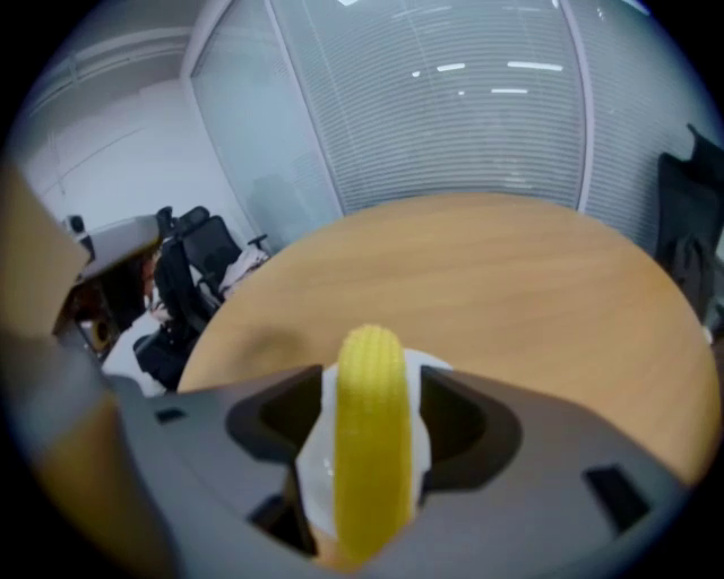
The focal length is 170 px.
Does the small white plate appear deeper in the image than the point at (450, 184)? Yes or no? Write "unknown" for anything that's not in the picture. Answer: No
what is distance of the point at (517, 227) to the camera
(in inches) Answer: ~10.2 inches
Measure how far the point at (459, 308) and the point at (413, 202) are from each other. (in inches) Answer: ~19.6 inches
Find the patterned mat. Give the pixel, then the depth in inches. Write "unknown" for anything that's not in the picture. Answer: unknown
